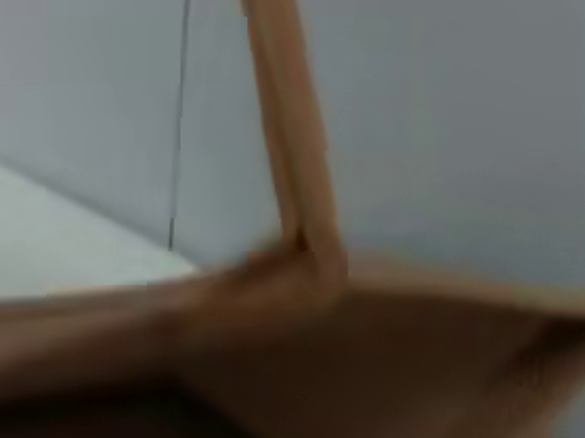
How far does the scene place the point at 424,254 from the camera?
55.8 cm

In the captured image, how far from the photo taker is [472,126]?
532 millimetres

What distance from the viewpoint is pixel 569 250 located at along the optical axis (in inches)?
19.94

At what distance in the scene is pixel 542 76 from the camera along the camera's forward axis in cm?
50.3

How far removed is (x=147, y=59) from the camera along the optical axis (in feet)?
2.24

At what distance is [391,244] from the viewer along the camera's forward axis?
1.874 ft

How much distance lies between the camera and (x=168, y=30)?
2.182 ft

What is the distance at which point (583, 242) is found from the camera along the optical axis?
0.50 metres
